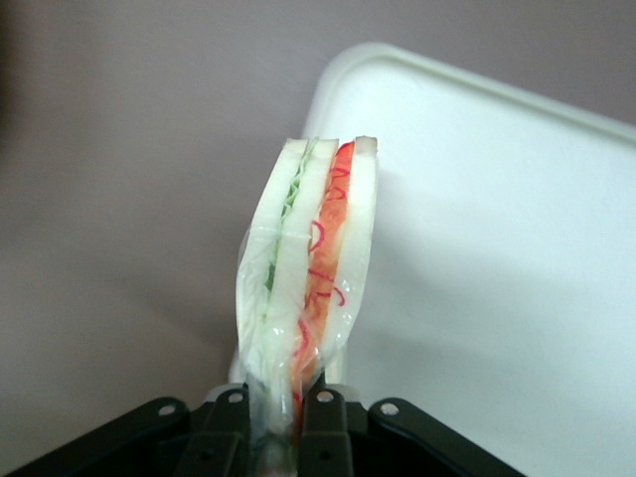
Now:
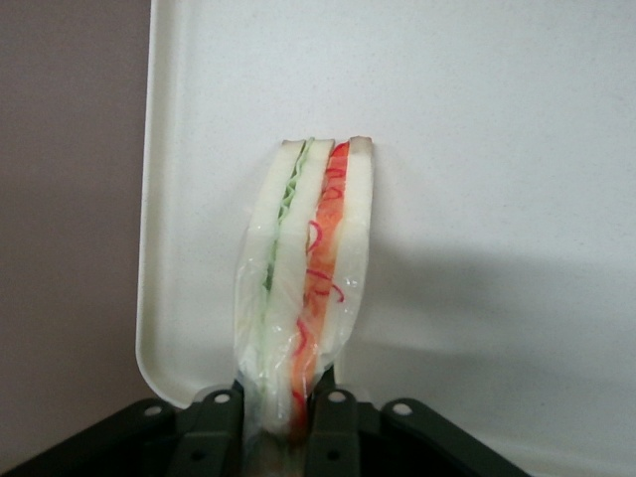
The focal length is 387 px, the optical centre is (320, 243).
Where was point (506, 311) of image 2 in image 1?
[526, 395]
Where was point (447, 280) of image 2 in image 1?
[488, 364]
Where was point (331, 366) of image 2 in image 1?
on the gripper
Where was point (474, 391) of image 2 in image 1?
[488, 447]
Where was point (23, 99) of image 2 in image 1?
[181, 155]
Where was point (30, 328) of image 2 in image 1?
[140, 331]
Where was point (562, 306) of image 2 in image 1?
[569, 399]
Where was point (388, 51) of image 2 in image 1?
[486, 190]
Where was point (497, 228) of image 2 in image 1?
[535, 334]
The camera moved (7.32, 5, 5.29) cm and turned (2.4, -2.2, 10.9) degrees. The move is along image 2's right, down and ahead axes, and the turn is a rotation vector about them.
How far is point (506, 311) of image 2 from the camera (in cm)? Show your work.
Same point in image 1: (526, 395)
Lens distortion: small
Without the rotation = (526, 395) rotated by (-2.4, 2.2, -10.9) degrees = (577, 373)
Parallax in x = 577 - 506 = 71 px
Pixels from centre = 577 - 320 = 257 px
Depth = (focal length * move right - pixels from centre * move ahead) / parallax = (387 * 7.32 - 257 * 5.29) / 71 = (2832.84 - 1359.53) / 71 = 1473.31 / 71 = 20.8 cm
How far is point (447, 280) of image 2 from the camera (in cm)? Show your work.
Same point in image 1: (488, 364)
Lens distortion: small
Without the rotation = (488, 364) rotated by (-2.4, 2.2, -10.9) degrees = (530, 348)
Parallax in x = 530 - 447 = 83 px
Pixels from centre = 530 - 320 = 210 px
Depth = (focal length * move right - pixels from centre * move ahead) / parallax = (387 * 7.32 - 210 * 5.29) / 83 = (2832.84 - 1110.9) / 83 = 1721.94 / 83 = 20.7 cm
